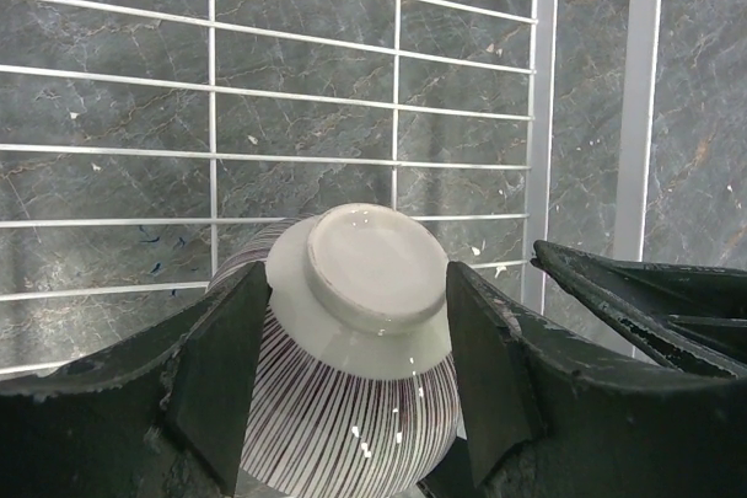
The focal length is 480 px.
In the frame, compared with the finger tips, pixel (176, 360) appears lower.
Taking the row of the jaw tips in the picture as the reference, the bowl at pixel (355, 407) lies below it.
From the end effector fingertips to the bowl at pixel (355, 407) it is 1.6 inches.
